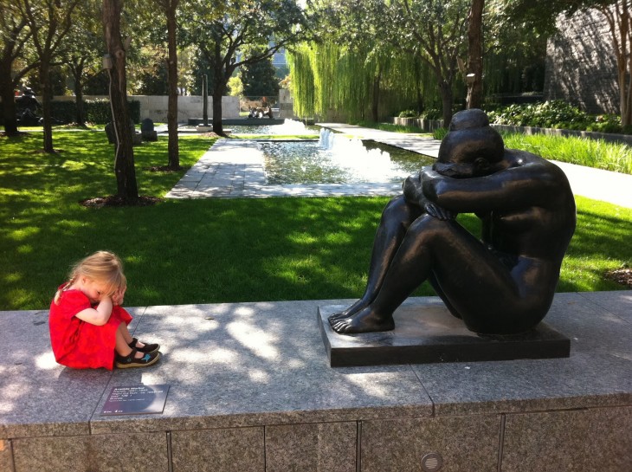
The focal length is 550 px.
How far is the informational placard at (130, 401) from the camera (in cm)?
273.8
